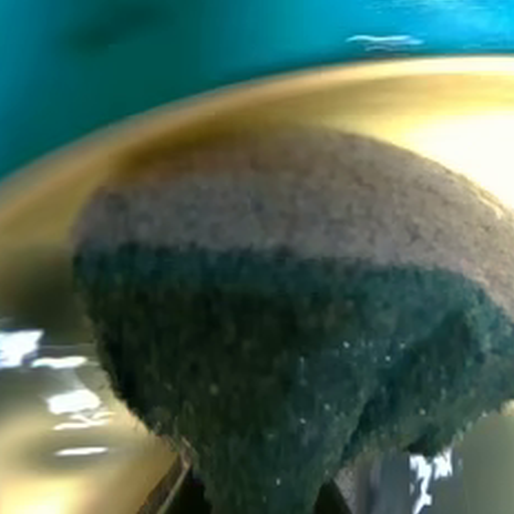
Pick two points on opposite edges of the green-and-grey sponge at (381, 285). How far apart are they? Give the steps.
Physical size ≈ 4.6 cm
Edges: (149, 427), (507, 209)
Size in pixels = sqrt((507 - 149)^2 + (427 - 209)^2) = 419 px
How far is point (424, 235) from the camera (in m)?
0.073
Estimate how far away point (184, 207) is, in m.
0.074
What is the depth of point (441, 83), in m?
0.079
